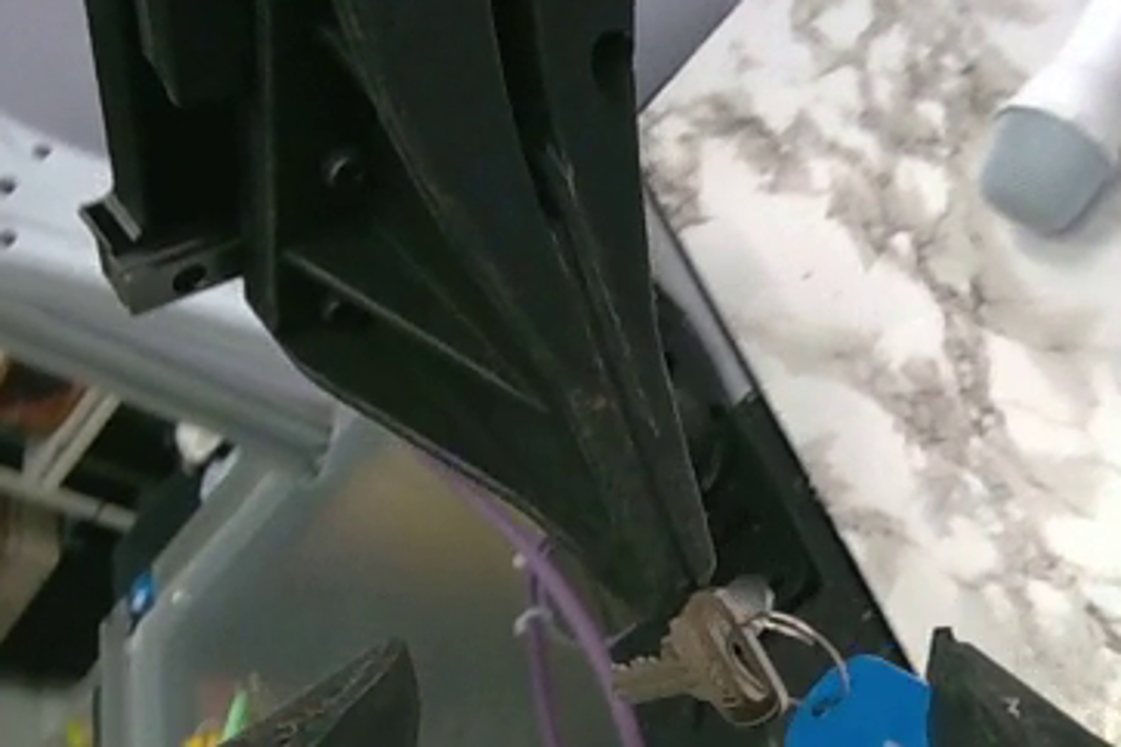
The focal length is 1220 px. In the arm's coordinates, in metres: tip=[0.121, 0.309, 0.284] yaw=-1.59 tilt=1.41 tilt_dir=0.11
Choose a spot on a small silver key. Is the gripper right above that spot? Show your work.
Small silver key: at (687, 655)
Where the gripper would land: (857, 742)
Gap right in the picture ≈ -0.023 m
Gap up in the picture ≈ 0.017 m
Picture right, in the arm's axes = (cos(yaw), sin(yaw)) = (cos(-1.59), sin(-1.59)) = (-0.019, -1.000)
Picture up, in the arm's axes = (-sin(yaw), cos(yaw)) = (1.000, -0.019)
Move = gap right · picture right + gap up · picture up = -0.023 · (-0.019, -1.000) + 0.017 · (1.000, -0.019) = (0.017, 0.023) m
Goal = tip + move = (0.121, 0.309) + (0.017, 0.023) = (0.138, 0.332) m
Distance to move = √(0.017² + 0.023²) = 0.029 m
Lined up (within 0.02 m)? 0.029 ≥ 0.02, so no
